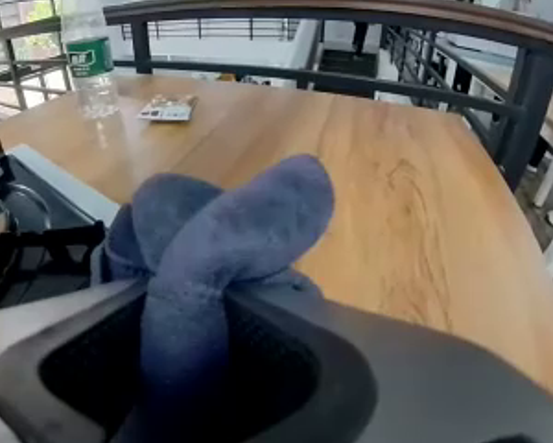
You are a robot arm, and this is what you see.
* **pixel (x=354, y=137) depth value (cm):** 46
* **estimated depth of pixel (x=89, y=320) (cm):** 7
* **3D dist pixel (x=89, y=320) to pixel (x=176, y=353) (cm):** 4
